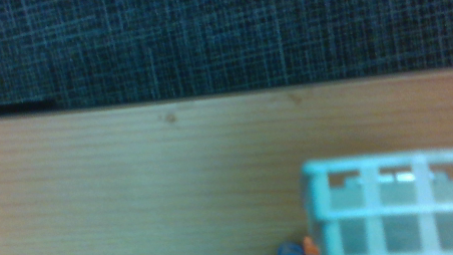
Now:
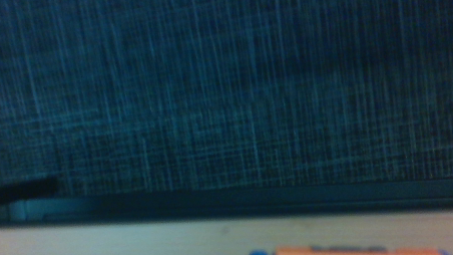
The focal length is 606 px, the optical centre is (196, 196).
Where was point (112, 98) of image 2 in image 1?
[111, 2]
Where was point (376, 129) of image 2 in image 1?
[429, 17]
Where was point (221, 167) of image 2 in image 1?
[242, 77]
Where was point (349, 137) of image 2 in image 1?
[395, 29]
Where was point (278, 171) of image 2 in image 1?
[309, 77]
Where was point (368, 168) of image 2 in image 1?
[420, 66]
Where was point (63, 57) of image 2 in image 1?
out of view
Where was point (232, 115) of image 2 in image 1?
[251, 13]
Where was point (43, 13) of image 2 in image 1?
out of view
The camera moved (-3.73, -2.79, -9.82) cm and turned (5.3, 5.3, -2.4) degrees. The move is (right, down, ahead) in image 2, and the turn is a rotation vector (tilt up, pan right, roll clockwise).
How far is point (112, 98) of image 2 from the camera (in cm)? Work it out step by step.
Same point in image 1: (111, 2)
Lens distortion: small
With the camera's turn undone = (111, 2) rotated by (-5.3, -5.3, 2.4) degrees = (63, 55)
Parallax in x = 63 - 112 = -49 px
Pixels from centre = 63 - 196 = -133 px
Depth = (focal length * move right - pixels from centre * move ahead) / parallax = (606 * (-3.73) - (-133) * (-9.82)) / (-49) = (-2260.38 - 1306.06) / (-49) = -3566.44 / (-49) = 72.8 cm
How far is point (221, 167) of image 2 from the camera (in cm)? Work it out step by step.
Same point in image 1: (242, 77)
Lens distortion: small
With the camera's turn undone = (242, 77) rotated by (-5.3, -5.3, 2.4) degrees = (189, 135)
Parallax in x = 189 - 221 = -32 px
Pixels from centre = 189 - 196 = -7 px
Depth = (focal length * move right - pixels from centre * move ahead) / parallax = (606 * (-3.73) - (-7) * (-9.82)) / (-32) = (-2260.38 - 68.74) / (-32) = -2329.12 / (-32) = 72.8 cm
